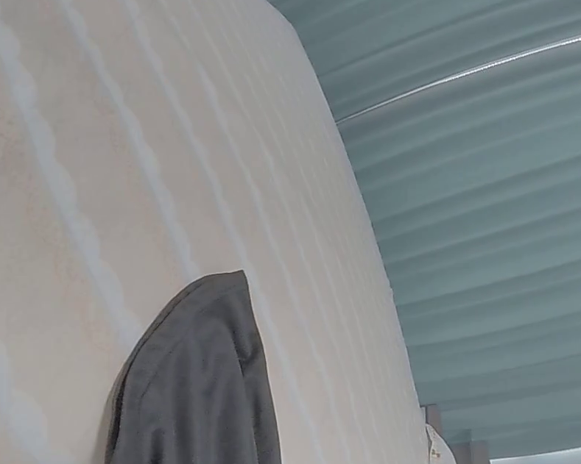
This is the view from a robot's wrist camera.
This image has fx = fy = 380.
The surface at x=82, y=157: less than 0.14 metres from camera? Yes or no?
No.
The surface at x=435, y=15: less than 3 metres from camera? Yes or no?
Yes.
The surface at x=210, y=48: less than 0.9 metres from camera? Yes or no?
Yes.
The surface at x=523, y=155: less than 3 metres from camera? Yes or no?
Yes.
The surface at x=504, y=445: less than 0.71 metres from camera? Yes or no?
No.
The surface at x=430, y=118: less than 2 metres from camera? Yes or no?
Yes.
